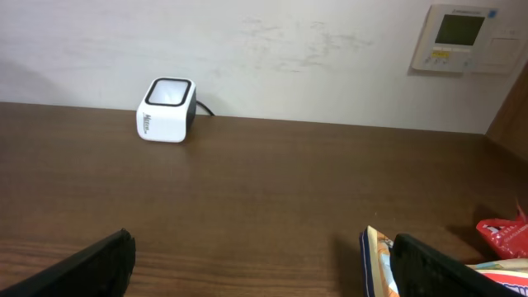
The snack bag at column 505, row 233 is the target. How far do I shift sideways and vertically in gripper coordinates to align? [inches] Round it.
Move the gripper 11 inches to the right and 6 inches down.
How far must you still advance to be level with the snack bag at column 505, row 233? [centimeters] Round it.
Approx. 17 centimeters.
